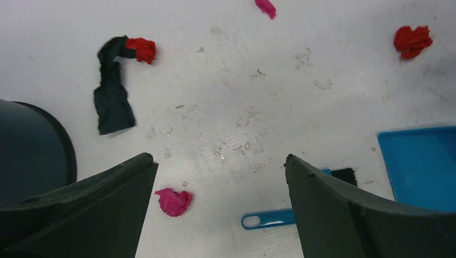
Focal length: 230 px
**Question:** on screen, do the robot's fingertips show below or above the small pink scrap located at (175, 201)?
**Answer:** above

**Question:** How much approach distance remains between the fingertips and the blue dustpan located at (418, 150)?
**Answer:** roughly 0.096 m

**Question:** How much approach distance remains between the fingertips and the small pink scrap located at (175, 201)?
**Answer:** roughly 0.036 m

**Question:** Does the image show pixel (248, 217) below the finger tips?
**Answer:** yes

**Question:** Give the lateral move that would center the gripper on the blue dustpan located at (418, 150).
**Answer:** right 0.260 m

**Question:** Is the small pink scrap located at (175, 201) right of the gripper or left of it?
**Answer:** left

